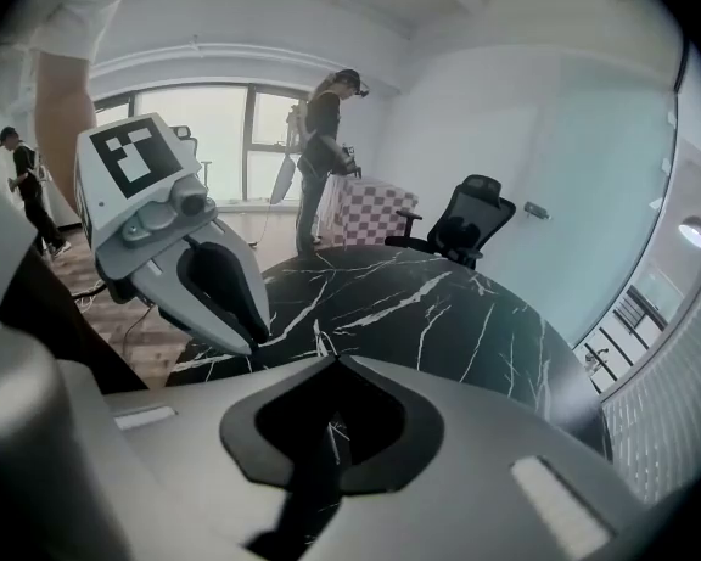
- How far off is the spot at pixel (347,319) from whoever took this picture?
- 28.3 cm
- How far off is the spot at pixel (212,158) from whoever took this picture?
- 181.9 cm
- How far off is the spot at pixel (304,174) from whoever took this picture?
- 133.3 cm
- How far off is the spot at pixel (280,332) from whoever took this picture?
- 23.8 cm
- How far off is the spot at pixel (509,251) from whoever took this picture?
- 124.7 cm
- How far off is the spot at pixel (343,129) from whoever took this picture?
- 224.8 cm
